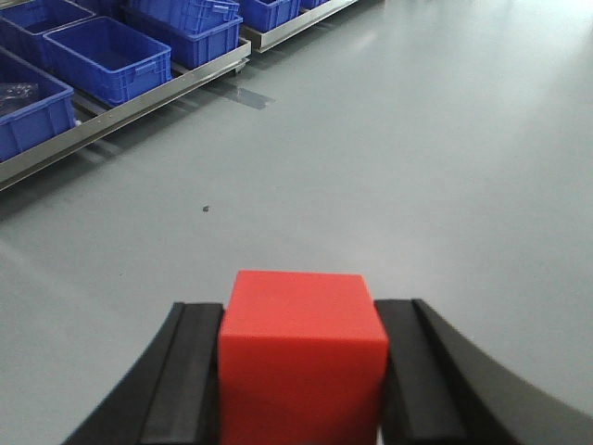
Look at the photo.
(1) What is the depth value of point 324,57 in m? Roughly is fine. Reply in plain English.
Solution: Roughly 2.7 metres from the viewpoint.
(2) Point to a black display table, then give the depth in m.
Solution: No black display table in view, so I can't say.
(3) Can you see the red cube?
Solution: Yes
